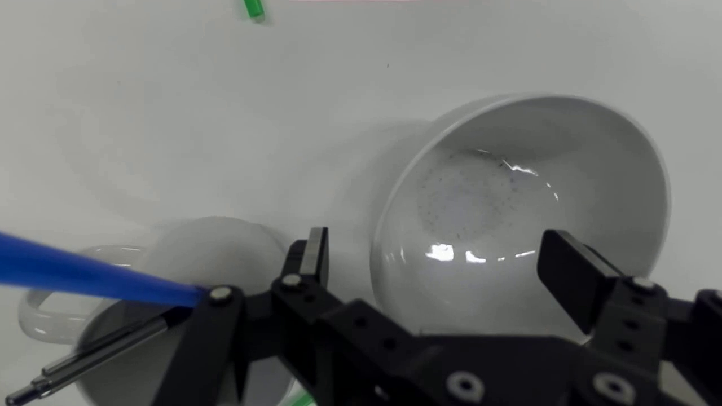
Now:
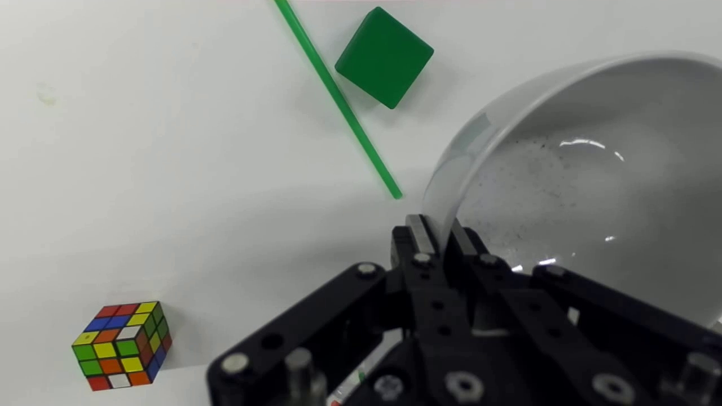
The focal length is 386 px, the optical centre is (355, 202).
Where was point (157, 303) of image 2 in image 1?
out of view
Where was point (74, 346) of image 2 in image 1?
out of view
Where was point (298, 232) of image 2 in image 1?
[59, 27]
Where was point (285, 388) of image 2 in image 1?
on the gripper
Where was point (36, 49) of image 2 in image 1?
out of view
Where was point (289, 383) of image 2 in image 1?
on the gripper
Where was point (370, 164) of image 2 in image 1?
out of view
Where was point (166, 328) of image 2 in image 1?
out of view
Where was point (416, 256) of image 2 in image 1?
on the gripper
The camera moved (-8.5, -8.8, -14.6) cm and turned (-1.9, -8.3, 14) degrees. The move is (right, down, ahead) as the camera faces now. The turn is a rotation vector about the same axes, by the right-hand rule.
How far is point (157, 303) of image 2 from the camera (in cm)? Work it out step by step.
Match in image 1: out of view, so can't triangulate
Depth ~ 37.3 cm
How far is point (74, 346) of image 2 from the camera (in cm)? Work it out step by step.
Match in image 1: out of view, so can't triangulate
Depth ~ 32.5 cm
